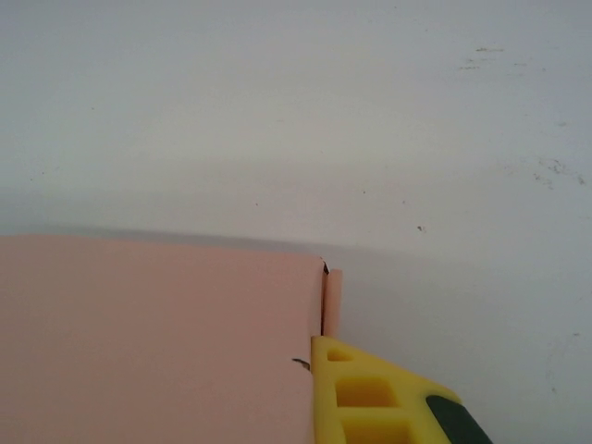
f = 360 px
Query: How far off is the spot at column 498, row 313 from whoever took this picture (cm)?
Result: About 17.6 centimetres from the camera.
Query: depth from camera for the spot at column 192, row 18
Measure in cm.
Result: It's 36.6 centimetres away.
Query: how about the spot at column 291, row 247, is it farther than 40 centimetres from the camera
True or false?
Result: false
Query: camera to the spot at column 490, row 343 distance pls
Measure in cm.
Result: I'd estimate 16.8 centimetres.
